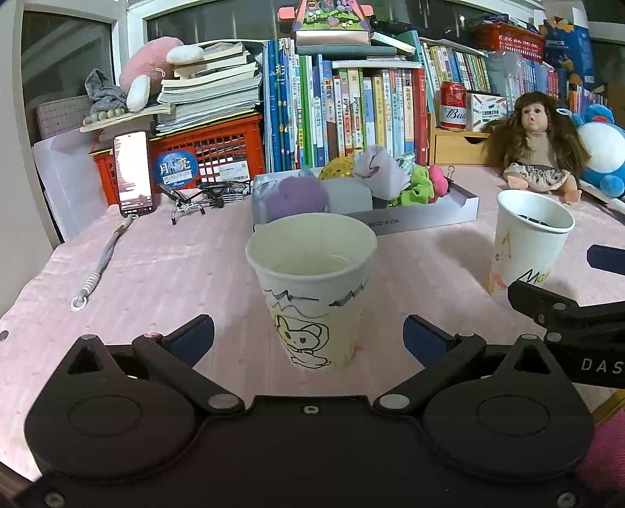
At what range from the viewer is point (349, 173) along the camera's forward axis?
0.42m

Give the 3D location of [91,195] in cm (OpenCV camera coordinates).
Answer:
(-46.5, -10.8, 48.5)

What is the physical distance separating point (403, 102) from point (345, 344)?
23.17 inches

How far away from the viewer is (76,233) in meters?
0.43

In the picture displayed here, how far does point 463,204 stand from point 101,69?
33.65 inches

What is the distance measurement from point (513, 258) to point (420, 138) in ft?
1.59

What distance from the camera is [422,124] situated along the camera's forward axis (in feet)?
1.91

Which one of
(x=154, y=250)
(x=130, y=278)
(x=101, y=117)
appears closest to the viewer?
(x=130, y=278)

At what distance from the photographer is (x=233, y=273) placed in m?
0.30

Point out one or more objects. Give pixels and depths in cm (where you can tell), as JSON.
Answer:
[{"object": "cord", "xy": [100, 270]}, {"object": "grey tray", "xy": [426, 223], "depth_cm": 34.7}, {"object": "red crate", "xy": [211, 152], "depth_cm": 53.8}, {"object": "lilac cloth", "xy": [381, 172], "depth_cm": 34.2}, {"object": "drawn animal", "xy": [304, 339], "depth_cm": 16.9}, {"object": "phone", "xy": [133, 174], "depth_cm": 47.4}]

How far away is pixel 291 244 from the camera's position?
19.4 centimetres

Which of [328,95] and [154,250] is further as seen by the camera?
[328,95]

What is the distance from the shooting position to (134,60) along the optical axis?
414mm

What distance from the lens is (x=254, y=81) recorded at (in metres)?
0.47

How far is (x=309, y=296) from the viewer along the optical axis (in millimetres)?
146

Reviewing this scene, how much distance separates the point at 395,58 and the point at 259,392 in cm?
65.6

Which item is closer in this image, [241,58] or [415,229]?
[415,229]

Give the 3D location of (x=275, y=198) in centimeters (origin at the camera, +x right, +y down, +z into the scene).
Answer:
(-4.4, -6.0, 36.0)
